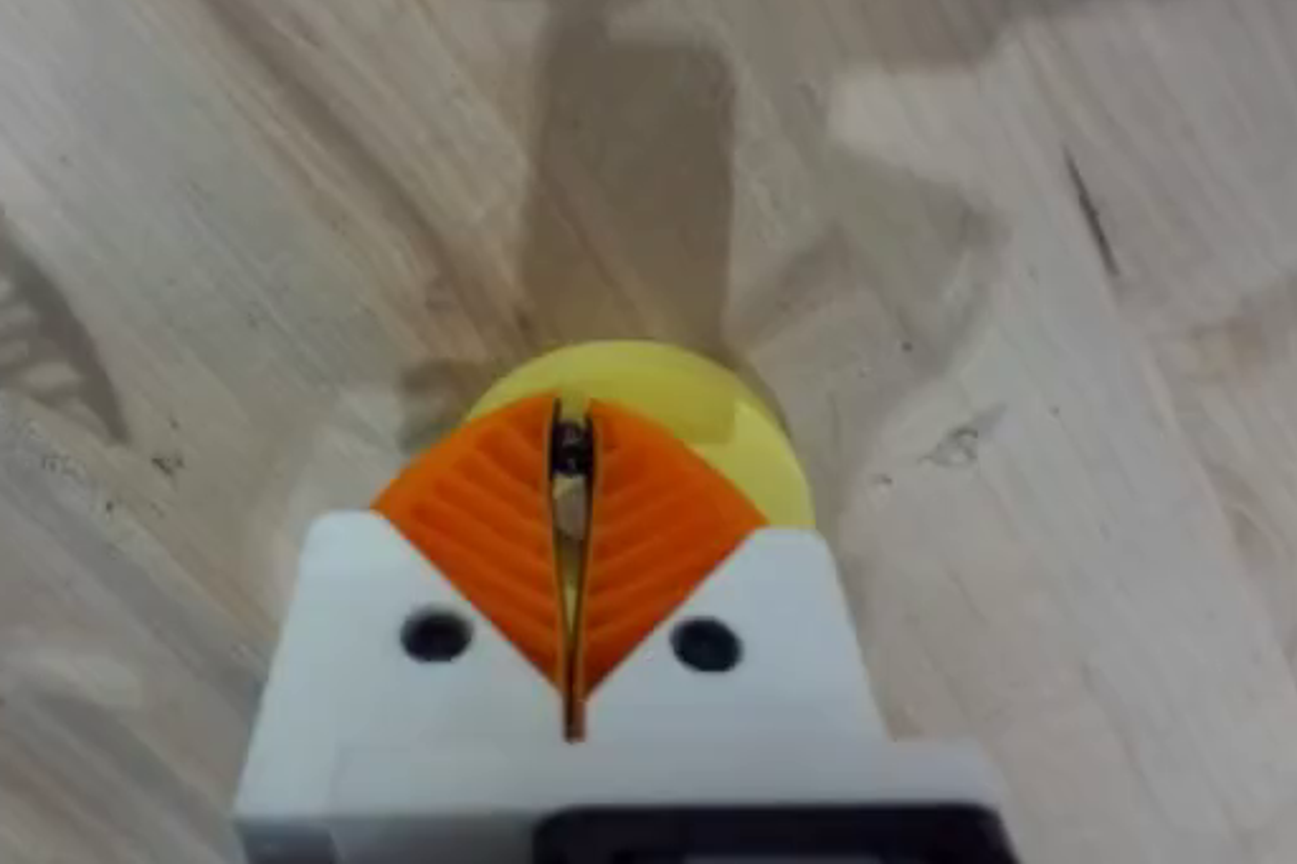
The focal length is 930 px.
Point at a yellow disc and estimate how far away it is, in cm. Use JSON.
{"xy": [751, 434], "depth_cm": 20.0}
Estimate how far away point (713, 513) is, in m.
0.166
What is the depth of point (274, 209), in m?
0.200
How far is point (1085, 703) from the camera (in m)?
0.253
